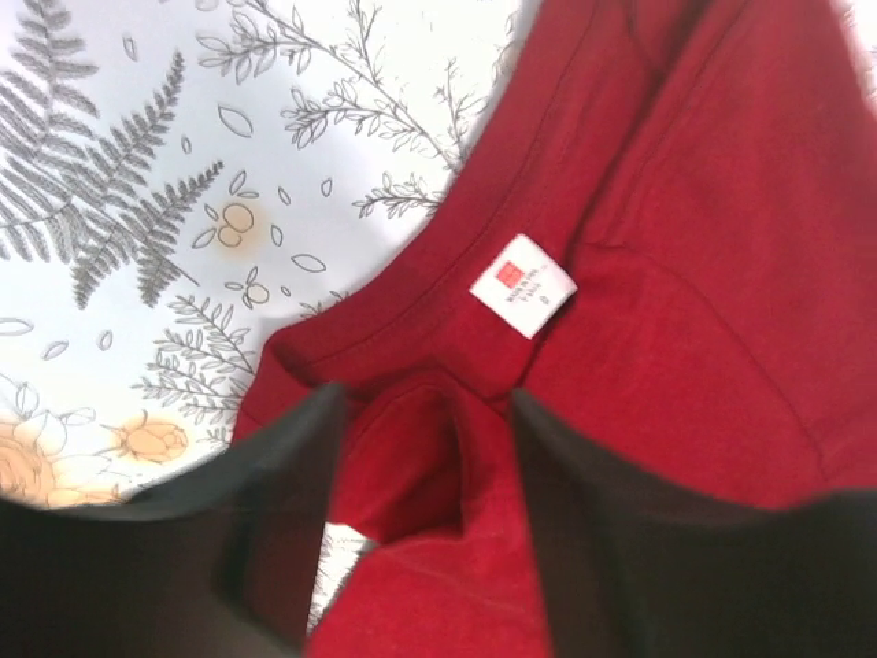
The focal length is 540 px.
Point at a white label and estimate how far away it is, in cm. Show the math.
Location: (525, 287)
Edge pixels: (499, 315), (550, 258)
Size in pixels = √((550 − 499)² + (315 − 258)²) = 76 px
True size ≈ 2.6 cm
Depth = focal length × true size / size in pixels = 540 × 2.6 / 76 = 18.5 cm
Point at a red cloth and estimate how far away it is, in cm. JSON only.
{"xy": [680, 147], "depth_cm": 17.7}
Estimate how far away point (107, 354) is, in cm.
16.8
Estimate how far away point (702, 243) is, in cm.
19.2
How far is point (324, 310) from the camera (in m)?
0.18
